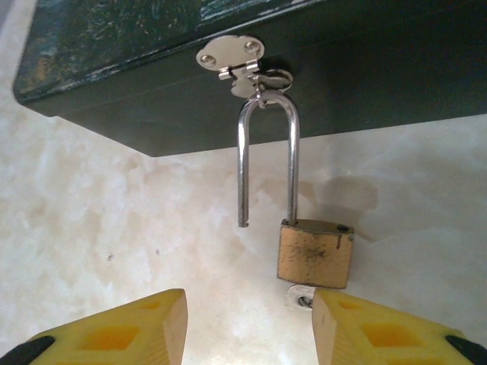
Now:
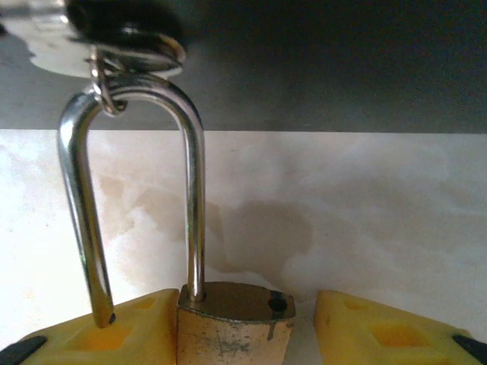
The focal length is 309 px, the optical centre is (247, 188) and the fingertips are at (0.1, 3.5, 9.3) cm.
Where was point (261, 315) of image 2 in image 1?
[332, 230]
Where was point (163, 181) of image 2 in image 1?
[276, 172]
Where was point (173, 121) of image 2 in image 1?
[283, 126]
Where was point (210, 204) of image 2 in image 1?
[306, 182]
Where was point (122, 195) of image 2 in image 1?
[252, 183]
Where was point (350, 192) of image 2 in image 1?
[403, 164]
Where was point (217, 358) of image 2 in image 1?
[304, 263]
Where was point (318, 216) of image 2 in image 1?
[381, 182]
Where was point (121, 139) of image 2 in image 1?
[252, 150]
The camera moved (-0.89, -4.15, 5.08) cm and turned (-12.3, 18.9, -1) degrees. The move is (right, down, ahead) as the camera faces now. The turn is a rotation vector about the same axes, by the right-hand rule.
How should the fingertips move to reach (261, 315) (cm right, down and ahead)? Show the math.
Same point in image 1: (332, 230)
Lens distortion: small
With the camera's turn undone = (332, 230) rotated by (12.3, -18.9, 1) degrees = (227, 163)
Shift in y = 163 - 315 = -152 px
Pixels from centre = 163 - 188 = -25 px
Depth = (focal length * move down - pixels from centre * move ahead) / shift = (309 * (-4.15) - (-25) * 5.08) / (-152) = (-1282.35 - (-127)) / (-152) = -1155.35 / (-152) = 7.6 cm
Right of the camera = (x - centre x) * depth / focal length = (261 - 247) * 7.6 / 309 = 0.3 cm
Down from the camera = (y - centre y) * depth / focal length = (315 - 188) * 7.6 / 309 = 3.1 cm
Offset = (right, down, depth) - fingertips = (0.3, 3.1, 7.6) - (0.1, 3.5, 9.3) = (0.2, -0.4, -1.7) cm
Is that point where the fingertips would close? maybe
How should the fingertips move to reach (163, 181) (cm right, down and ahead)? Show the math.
Same point in image 1: (276, 172)
Lens distortion: small
With the camera's turn undone = (276, 172) rotated by (12.3, -18.9, 1) degrees = (172, 101)
Shift in y = 101 - 181 = -80 px
Pixels from centre = 101 - 188 = -87 px
Depth = (focal length * move down - pixels from centre * move ahead) / shift = (309 * (-4.15) - (-87) * 5.08) / (-80) = (-1282.35 - (-441.96)) / (-80) = -840.39 / (-80) = 10.5 cm
Right of the camera = (x - centre x) * depth / focal length = (163 - 247) * 10.5 / 309 = -2.9 cm
Down from the camera = (y - centre y) * depth / focal length = (181 - 188) * 10.5 / 309 = -0.2 cm
Offset = (right, down, depth) - fingertips = (-2.9, -0.2, 10.5) - (0.1, 3.5, 9.3) = (-3.0, -3.7, 1.2) cm
Is that point where the fingertips would close? no
